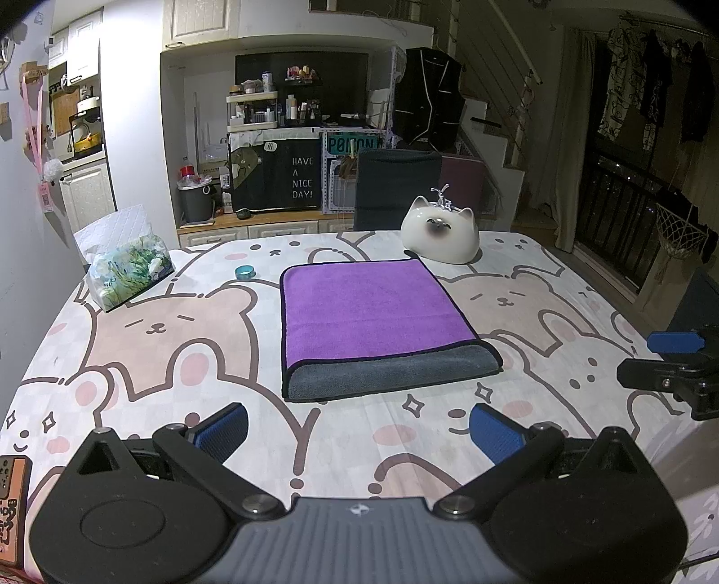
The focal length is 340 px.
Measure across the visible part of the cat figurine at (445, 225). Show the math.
True span ≈ 16.7 cm
Opposite edges: (409, 208), (479, 242)
Span in the image = √((479 - 409)² + (242 - 208)²) = 78 px
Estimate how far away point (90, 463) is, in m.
0.07
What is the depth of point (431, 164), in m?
1.31
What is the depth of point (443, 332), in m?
0.51
